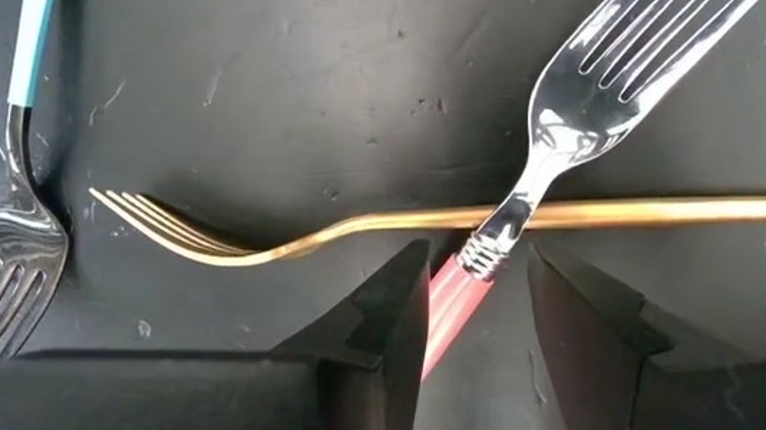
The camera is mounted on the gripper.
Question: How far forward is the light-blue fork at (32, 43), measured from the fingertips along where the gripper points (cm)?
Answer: approx. 2.7 centimeters

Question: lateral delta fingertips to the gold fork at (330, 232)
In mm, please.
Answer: 37 millimeters left

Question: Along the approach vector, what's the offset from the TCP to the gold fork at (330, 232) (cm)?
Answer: approx. 1.0 centimeters

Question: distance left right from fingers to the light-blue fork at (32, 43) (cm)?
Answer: 11.5 centimeters left

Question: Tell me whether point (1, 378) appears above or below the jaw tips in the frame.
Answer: below

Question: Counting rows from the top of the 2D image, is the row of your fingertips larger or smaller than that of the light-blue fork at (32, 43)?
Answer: larger

